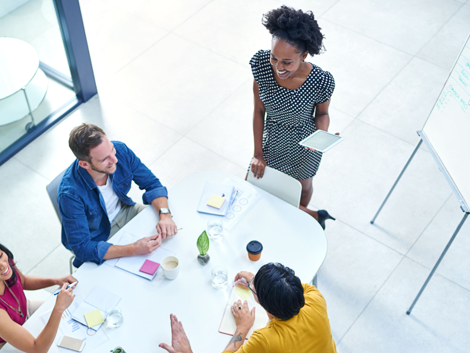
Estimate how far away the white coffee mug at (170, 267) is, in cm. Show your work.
Opposite edges: (170, 255), (170, 279)
Real size: about 12.4 cm
Size in the image = 279 - 255 = 24 px
Focal length: about 490 px
Depth = focal length * real size / size in the image = 490 * 12.4 / 24 = 253.2 cm
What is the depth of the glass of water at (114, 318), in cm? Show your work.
Opposite edges: (114, 305), (114, 328)
Real size: about 11.0 cm
Size in the image = 328 - 305 = 23 px
Depth = focal length * real size / size in the image = 490 * 11.0 / 23 = 234.3 cm
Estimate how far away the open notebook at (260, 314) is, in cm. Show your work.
Opposite edges: (248, 287), (233, 334)
Real size: about 24.2 cm
Size in the image = sqrt((248 - 233)^2 + (334 - 287)^2) = 49 px
Depth = focal length * real size / size in the image = 490 * 24.2 / 49 = 242.0 cm
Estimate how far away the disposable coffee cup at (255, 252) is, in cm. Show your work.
Opposite edges: (254, 240), (254, 261)
Real size: about 11.1 cm
Size in the image = 261 - 240 = 21 px
Depth = focal length * real size / size in the image = 490 * 11.1 / 21 = 259.0 cm
